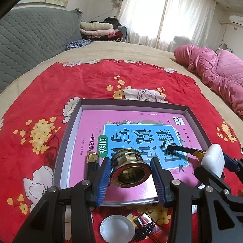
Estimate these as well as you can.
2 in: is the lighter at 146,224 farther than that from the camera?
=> yes
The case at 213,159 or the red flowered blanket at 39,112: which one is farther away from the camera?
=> The red flowered blanket sits farther back.
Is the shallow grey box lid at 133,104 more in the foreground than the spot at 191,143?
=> no
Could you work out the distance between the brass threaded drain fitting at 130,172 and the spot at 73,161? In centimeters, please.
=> roughly 11.4 cm
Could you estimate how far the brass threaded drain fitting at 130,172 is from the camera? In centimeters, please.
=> Approximately 12.1 cm.
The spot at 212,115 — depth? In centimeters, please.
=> It's about 34.6 cm away.
